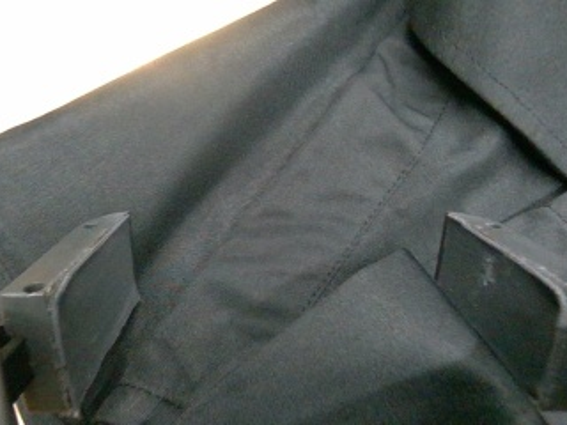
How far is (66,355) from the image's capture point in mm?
65

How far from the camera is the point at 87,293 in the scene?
73mm

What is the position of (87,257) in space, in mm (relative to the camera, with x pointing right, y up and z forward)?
(-39, -9, 73)

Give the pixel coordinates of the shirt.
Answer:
(298, 177)

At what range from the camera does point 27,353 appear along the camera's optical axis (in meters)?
0.06

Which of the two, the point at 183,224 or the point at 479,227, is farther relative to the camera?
the point at 183,224

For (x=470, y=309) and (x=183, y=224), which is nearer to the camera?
(x=470, y=309)

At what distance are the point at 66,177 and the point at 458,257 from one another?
0.417ft

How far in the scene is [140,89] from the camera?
155mm

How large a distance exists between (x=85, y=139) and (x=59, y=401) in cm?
10.3

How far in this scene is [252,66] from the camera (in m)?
0.16

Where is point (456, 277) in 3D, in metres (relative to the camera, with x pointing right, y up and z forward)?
(0.039, -0.015, 0.092)

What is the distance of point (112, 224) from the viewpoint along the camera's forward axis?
9.1 cm

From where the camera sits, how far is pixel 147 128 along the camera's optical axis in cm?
14.9

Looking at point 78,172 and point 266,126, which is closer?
point 78,172

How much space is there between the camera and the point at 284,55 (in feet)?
0.55

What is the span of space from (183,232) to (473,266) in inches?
3.90

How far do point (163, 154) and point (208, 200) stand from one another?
0.03 meters
